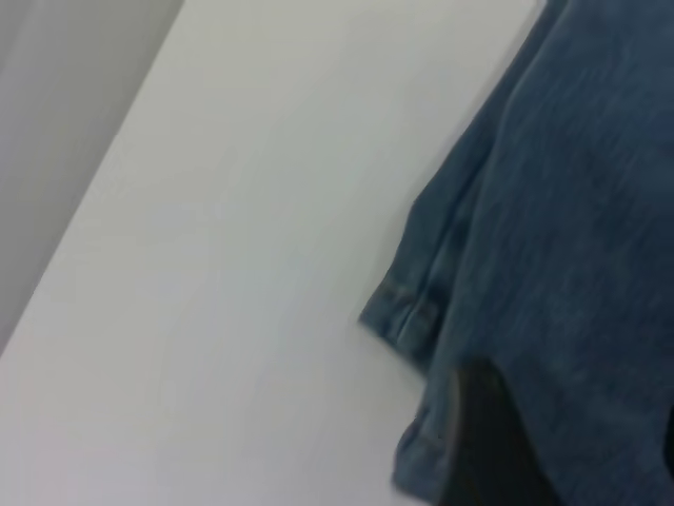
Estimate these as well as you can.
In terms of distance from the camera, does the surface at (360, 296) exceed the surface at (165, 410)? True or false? False
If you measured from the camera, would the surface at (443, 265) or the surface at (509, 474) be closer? surface at (509, 474)
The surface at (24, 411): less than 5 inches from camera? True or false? False
